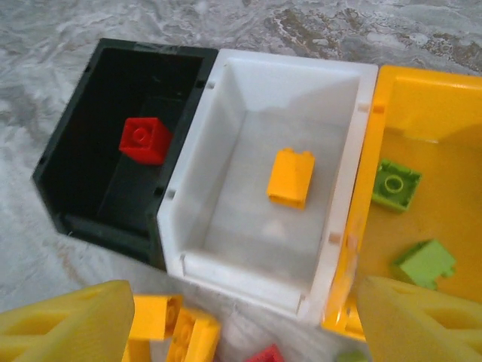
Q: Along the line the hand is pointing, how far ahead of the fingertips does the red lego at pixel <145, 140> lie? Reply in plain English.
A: Estimated 7.6in.
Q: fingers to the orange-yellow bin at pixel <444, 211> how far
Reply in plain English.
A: That's about 8.4in.
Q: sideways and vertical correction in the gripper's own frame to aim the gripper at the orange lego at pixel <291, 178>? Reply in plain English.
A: The sideways and vertical offset from the gripper's axis to the orange lego at pixel <291, 178> is 1.5in to the right and 1.0in down.
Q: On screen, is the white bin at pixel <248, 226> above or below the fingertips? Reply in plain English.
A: In the picture, the white bin at pixel <248, 226> is above the fingertips.
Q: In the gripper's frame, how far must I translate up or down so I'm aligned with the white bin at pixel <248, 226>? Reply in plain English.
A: The up/down move of the end effector in its own frame that lines it up with the white bin at pixel <248, 226> is 3.0in down.
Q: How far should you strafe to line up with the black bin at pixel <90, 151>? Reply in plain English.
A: Around 5.6in to the left.
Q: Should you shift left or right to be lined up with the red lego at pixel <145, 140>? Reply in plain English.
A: I'd say left.
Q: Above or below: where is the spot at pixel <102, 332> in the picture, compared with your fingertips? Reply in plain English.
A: In the picture, the spot at pixel <102, 332> is below the fingertips.
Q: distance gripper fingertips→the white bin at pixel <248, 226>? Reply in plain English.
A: About 6.7in.
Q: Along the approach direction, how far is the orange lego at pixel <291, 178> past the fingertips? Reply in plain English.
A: Approximately 5.7in.
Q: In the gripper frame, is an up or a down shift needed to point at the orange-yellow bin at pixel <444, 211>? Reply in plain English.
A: In the gripper's frame, the vertical direction toward the orange-yellow bin at pixel <444, 211> is down.
